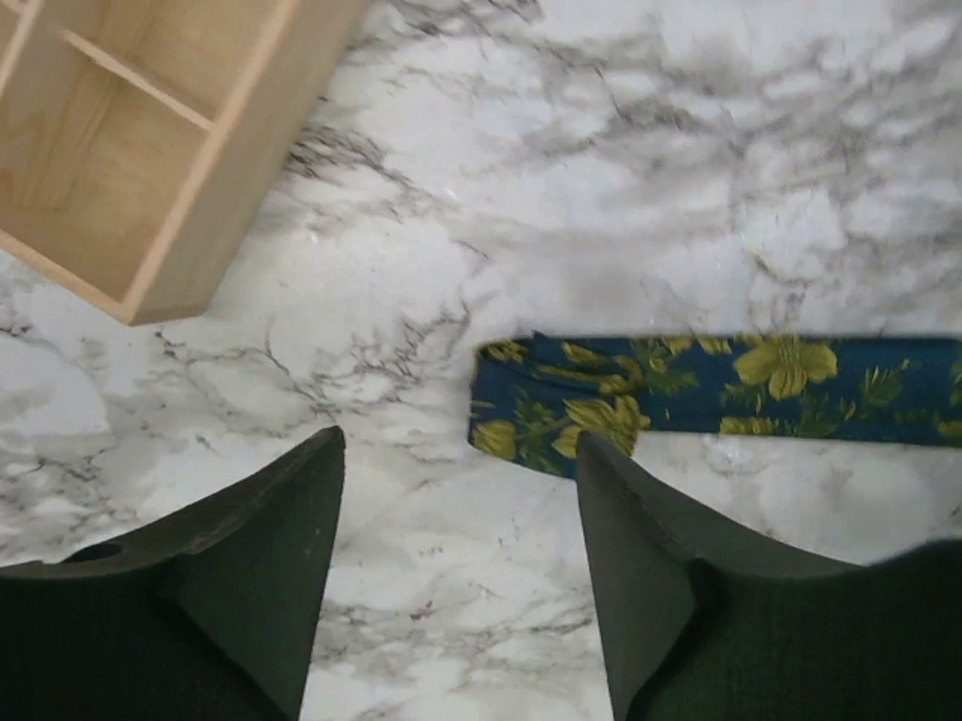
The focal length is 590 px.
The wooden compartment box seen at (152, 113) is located 8.7 inches from the end effector's fingertips.
